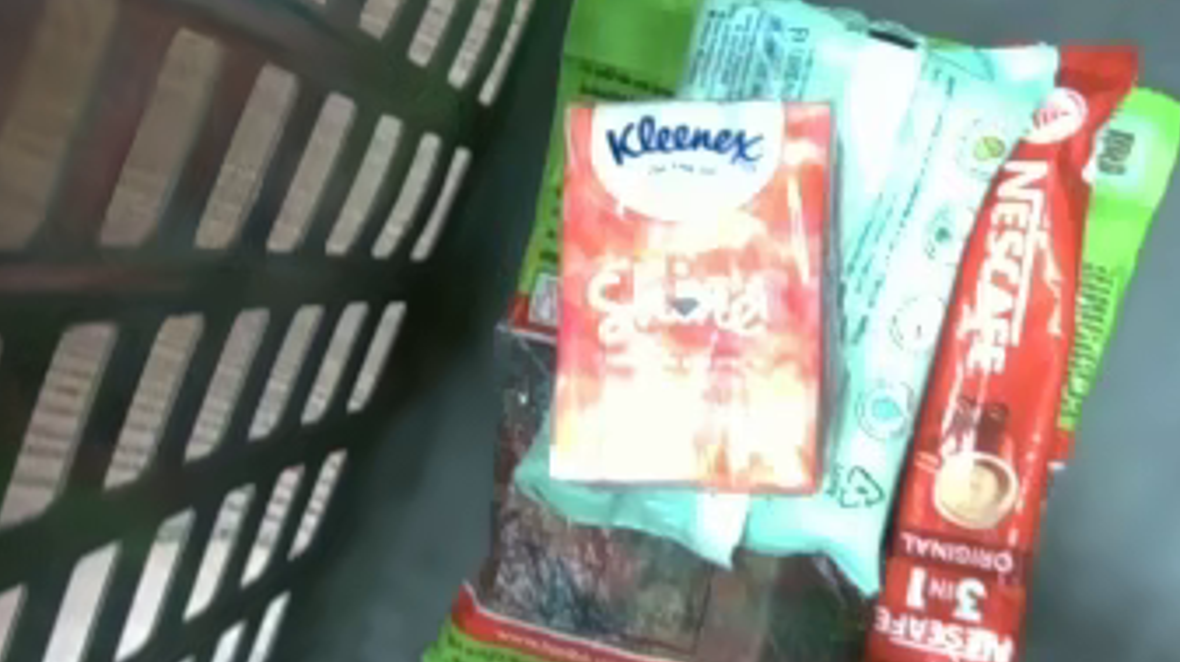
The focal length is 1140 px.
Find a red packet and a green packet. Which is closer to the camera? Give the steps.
Red packet: pixel (691, 338), depth ≈ 21.5 cm
Green packet: pixel (684, 653), depth ≈ 25.9 cm
Compare the depths: 21.5 < 25.9
Closer: red packet
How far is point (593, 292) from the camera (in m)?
0.215
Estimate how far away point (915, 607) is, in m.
0.249
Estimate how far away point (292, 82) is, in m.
0.156
